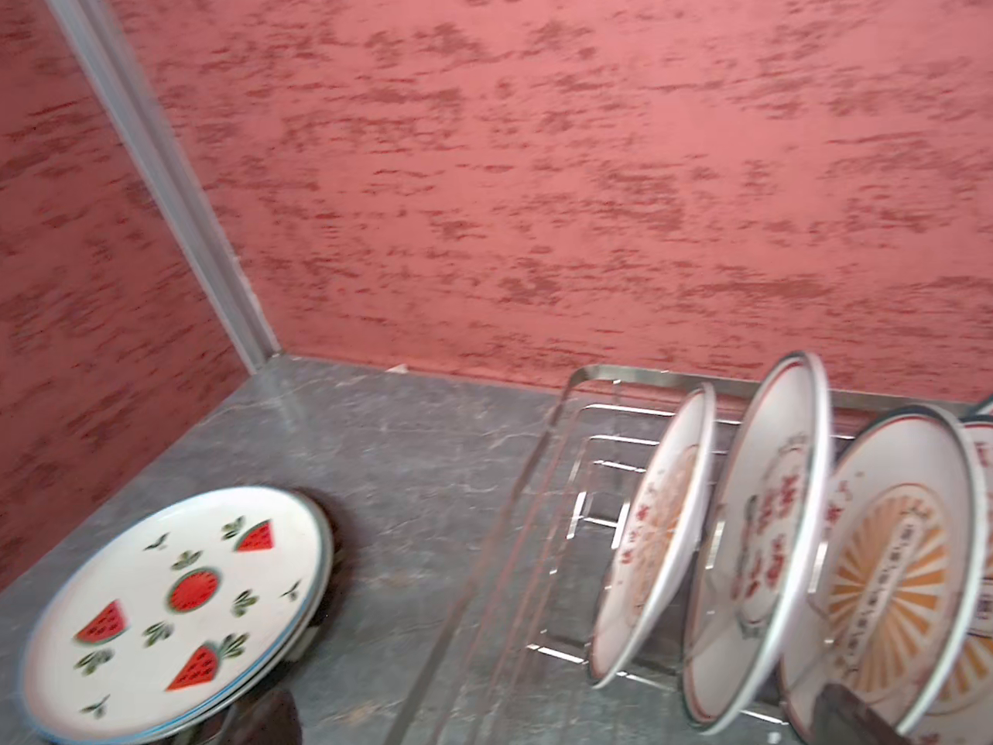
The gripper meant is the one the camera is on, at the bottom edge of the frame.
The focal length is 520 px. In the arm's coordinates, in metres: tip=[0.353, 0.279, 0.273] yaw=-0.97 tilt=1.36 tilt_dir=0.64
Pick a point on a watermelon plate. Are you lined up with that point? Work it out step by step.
Watermelon plate: pixel (175, 616)
Going straight down, the gripper lands: below the image
Offset right in the image: about -0.317 m
Offset up in the image: about 0.185 m
Image right, in the arm's axes = (cos(yaw), sin(yaw)) = (cos(-0.97), sin(-0.97)) = (0.565, -0.825)
Image up, in the arm's axes = (-sin(yaw), cos(yaw)) = (0.825, 0.565)
Move = offset right * image right + offset up * image up = -0.317 * (0.565, -0.825) + 0.185 * (0.825, 0.565) = (-0.026, 0.366) m
Goal = tip + move = (0.353, 0.279) + (-0.026, 0.366) = (0.327, 0.645) m
Distance to move = sqrt((-0.026)^2 + 0.366^2) = 0.367 m
Lined up (within 0.02 m)? 0.367 >= 0.02, so no
